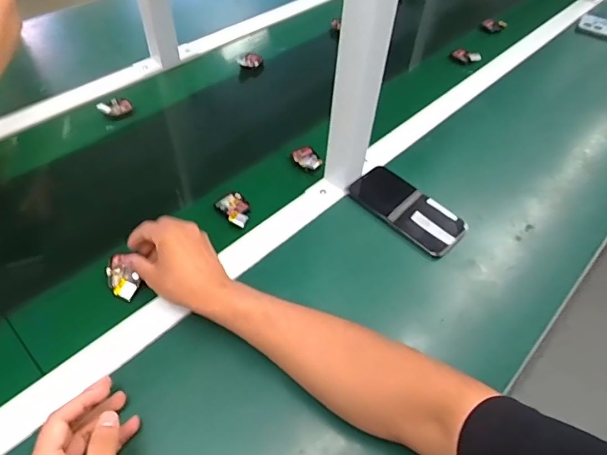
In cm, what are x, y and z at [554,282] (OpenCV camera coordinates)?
(33.4, 7.3, 57.9)

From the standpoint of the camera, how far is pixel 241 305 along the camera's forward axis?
421 mm

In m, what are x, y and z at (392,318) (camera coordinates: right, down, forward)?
(0.112, 0.114, 0.545)

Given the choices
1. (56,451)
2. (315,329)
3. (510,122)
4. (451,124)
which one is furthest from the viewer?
(510,122)

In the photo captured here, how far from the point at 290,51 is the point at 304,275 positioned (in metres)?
0.467

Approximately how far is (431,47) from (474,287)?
112.9 cm

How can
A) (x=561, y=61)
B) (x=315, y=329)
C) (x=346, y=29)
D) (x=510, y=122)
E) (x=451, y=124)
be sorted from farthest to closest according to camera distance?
1. (x=510, y=122)
2. (x=561, y=61)
3. (x=451, y=124)
4. (x=346, y=29)
5. (x=315, y=329)

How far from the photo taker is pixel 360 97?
1.666 ft

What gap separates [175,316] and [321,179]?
0.277 metres

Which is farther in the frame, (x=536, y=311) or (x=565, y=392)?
(x=565, y=392)

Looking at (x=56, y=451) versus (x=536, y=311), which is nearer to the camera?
(x=56, y=451)

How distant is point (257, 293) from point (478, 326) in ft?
0.894

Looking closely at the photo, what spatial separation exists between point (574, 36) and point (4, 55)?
3.440 ft

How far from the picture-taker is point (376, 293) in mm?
555

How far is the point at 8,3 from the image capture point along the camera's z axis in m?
0.669

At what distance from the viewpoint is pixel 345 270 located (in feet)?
1.859

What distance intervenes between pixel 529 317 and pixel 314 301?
26.7 centimetres

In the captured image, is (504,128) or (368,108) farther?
(504,128)

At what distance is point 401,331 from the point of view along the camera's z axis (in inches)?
21.24

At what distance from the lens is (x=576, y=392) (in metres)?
1.155

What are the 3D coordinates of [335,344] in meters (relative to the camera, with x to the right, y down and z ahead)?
(0.029, 0.107, 0.397)

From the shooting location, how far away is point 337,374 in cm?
39.1

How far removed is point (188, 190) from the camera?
1004mm
